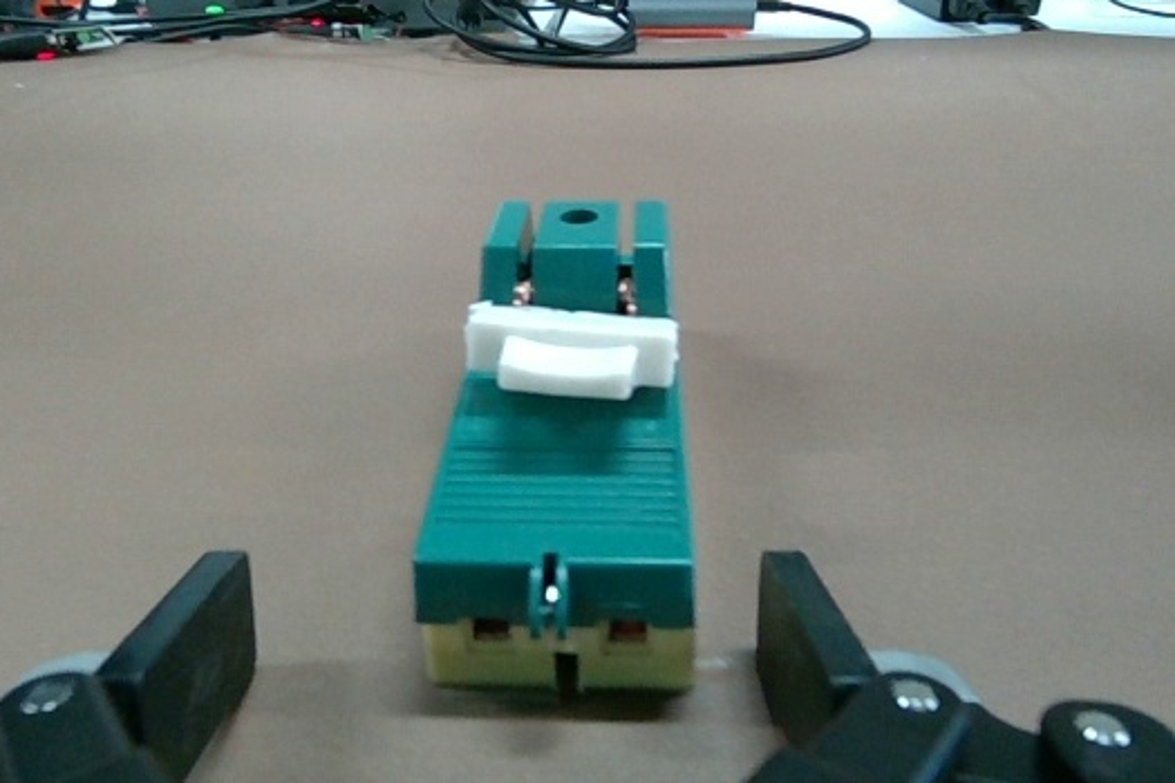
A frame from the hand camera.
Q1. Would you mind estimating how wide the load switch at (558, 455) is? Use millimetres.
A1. 42 mm wide.

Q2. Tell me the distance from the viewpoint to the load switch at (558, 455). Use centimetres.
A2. Somewhere near 15.0 cm.

